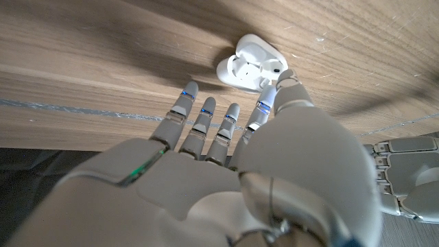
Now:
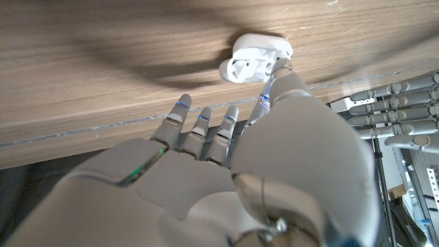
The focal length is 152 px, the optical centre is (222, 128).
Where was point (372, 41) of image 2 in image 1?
[335, 96]
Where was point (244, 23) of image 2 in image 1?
[252, 25]
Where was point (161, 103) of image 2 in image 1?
[137, 97]
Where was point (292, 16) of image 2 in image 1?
[290, 38]
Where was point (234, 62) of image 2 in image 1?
[235, 59]
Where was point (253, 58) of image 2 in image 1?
[253, 62]
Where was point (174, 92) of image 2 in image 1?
[158, 85]
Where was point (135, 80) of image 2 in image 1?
[122, 48]
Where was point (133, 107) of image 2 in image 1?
[102, 89]
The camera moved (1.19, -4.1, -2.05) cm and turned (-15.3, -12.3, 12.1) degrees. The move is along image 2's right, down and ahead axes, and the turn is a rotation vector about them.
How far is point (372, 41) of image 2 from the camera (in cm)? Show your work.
In image 1: (335, 96)
Lens distortion: small, but non-square pixels can throw off triangulation
Depth ≈ 19.1 cm
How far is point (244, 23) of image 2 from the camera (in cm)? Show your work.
In image 1: (252, 25)
Lens distortion: small, but non-square pixels can throw off triangulation
Depth ≈ 11.4 cm
